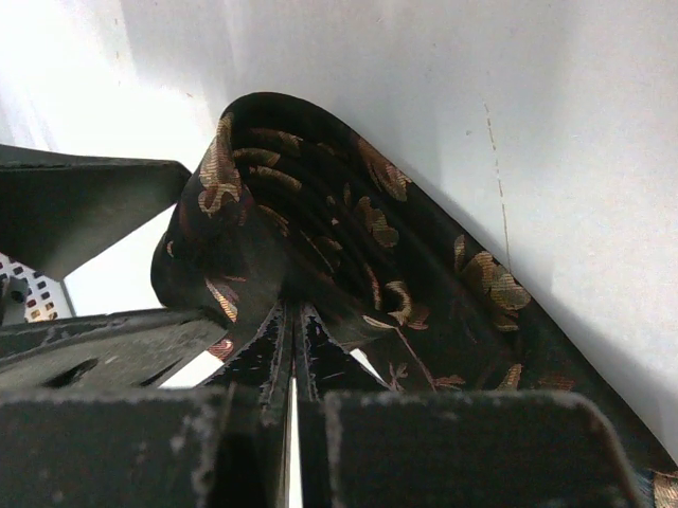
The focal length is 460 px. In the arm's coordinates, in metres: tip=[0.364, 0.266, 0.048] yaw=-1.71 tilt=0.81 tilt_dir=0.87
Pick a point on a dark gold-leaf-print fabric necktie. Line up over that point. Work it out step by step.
Dark gold-leaf-print fabric necktie: at (305, 222)
Where the gripper would land: (337, 280)
Gap right in the picture ≈ -0.015 m
Gap up in the picture ≈ 0.018 m
Picture right, in the arm's axes = (cos(yaw), sin(yaw)) = (cos(-1.71), sin(-1.71)) = (-0.139, -0.990)
Picture up, in the arm's axes = (-sin(yaw), cos(yaw)) = (0.990, -0.139)
Move = gap right × picture right + gap up × picture up = -0.015 × (-0.139, -0.990) + 0.018 × (0.990, -0.139) = (0.020, 0.012) m
Target = tip + move = (0.364, 0.266) + (0.020, 0.012) = (0.384, 0.278) m
Length of the move = √(0.020² + 0.012²) = 0.023 m
Lined up before moving (within 0.02 m)? 0.023 ≥ 0.02, so no
